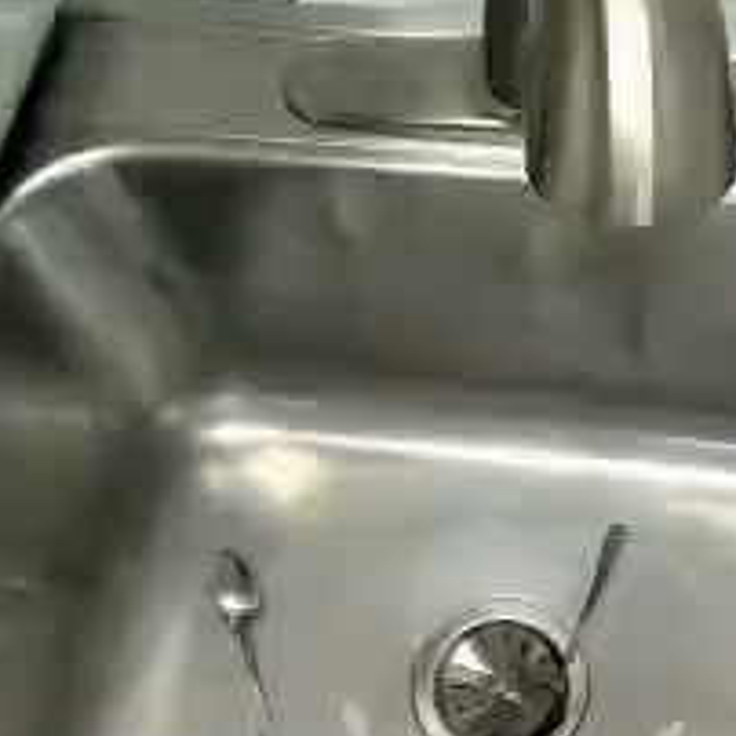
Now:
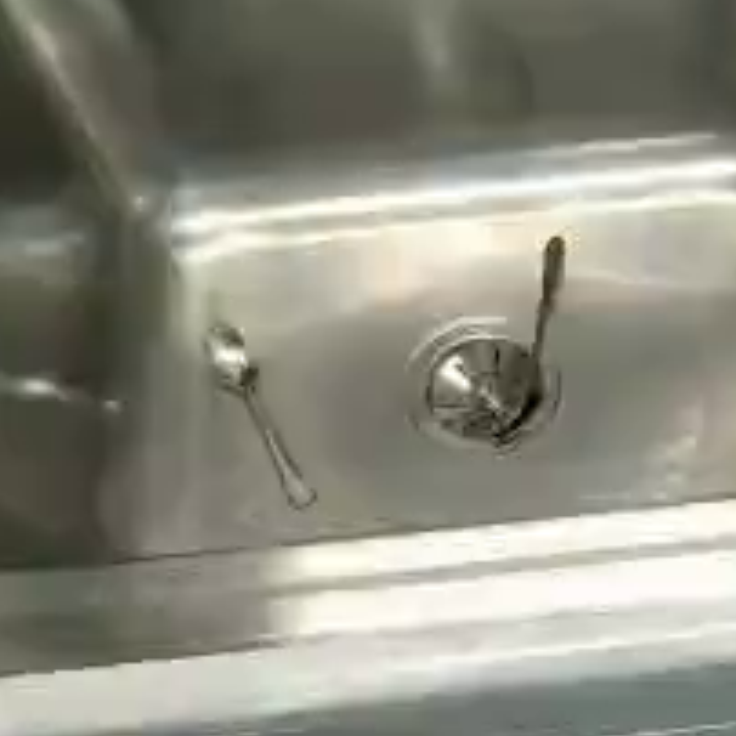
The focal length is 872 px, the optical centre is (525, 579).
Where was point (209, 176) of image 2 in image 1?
[256, 384]
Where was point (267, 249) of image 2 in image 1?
[304, 472]
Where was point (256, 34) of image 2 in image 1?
[323, 278]
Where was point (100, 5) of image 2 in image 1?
[142, 236]
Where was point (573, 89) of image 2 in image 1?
[673, 379]
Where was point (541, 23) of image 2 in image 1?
[647, 320]
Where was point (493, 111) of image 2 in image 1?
[590, 385]
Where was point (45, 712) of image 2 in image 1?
out of view
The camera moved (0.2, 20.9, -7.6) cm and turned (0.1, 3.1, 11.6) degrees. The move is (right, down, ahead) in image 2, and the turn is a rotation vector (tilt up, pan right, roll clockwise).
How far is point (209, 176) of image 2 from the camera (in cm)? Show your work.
Same point in image 1: (256, 384)
Lens distortion: small
Corrected for the turn = (256, 384) rotated by (-0.1, -3.1, -11.6) degrees = (169, 446)
Parallax in y = 446 - 176 = 270 px
Pixels from centre = 446 - 579 = -133 px
Depth = (focal length · move down - pixels from centre · move ahead) / parallax = (872 · 20.9 - (-133) · (-7.6)) / 270 = (18224.8 - 1010.8) / 270 = 17214 / 270 = 63.8 cm
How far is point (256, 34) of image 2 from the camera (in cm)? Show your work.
Same point in image 1: (323, 278)
Lens distortion: small
Corrected for the turn = (323, 278) rotated by (-0.1, -3.1, -11.6) degrees = (216, 327)
Parallax in y = 327 - 34 = 293 px
Pixels from centre = 327 - 579 = -252 px
Depth = (focal length · move down - pixels from centre · move ahead) / parallax = (872 · 20.9 - (-252) · (-7.6)) / 293 = (18224.8 - 1915.2) / 293 = 16309.6 / 293 = 55.7 cm
